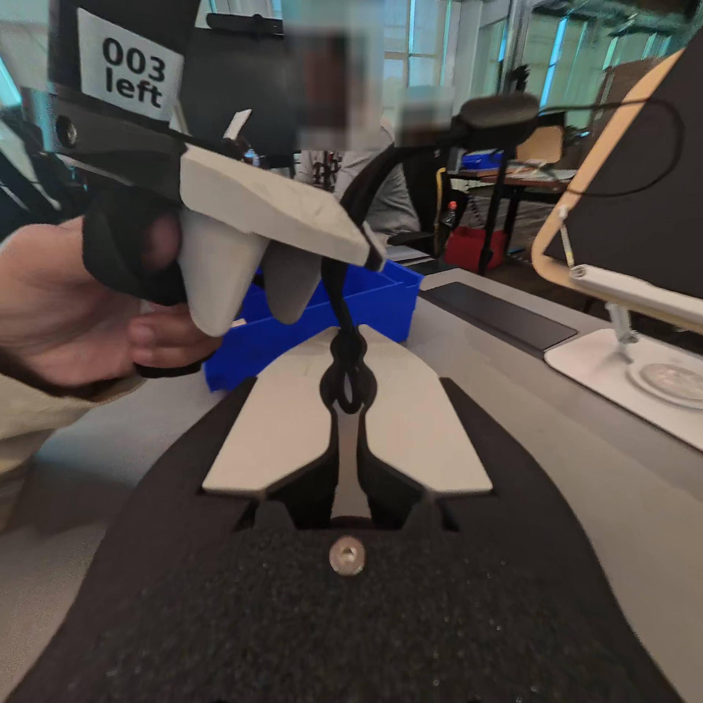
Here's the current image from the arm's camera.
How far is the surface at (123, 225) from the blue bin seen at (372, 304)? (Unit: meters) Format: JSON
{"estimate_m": 0.304}
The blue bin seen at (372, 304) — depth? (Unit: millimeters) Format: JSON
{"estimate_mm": 377}
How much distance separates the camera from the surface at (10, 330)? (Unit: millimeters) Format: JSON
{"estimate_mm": 128}
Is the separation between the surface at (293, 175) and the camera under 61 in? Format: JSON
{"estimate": false}
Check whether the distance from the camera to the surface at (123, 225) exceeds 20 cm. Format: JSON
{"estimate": false}
